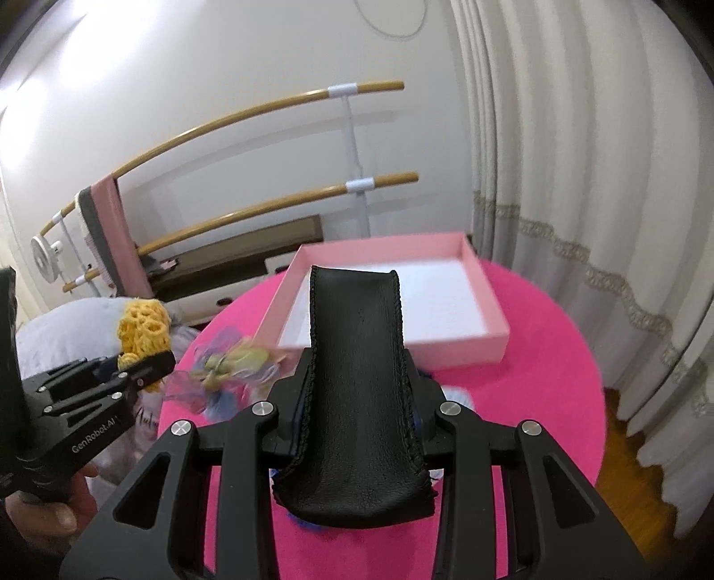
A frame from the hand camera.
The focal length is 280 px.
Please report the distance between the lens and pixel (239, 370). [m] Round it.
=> 0.24 m
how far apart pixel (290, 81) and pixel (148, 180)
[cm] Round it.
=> 98 cm
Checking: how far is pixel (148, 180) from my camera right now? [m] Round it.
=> 1.20 m
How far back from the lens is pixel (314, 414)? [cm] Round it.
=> 8 cm
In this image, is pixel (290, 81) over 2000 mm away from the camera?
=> No
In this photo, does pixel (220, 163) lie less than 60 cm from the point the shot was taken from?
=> No
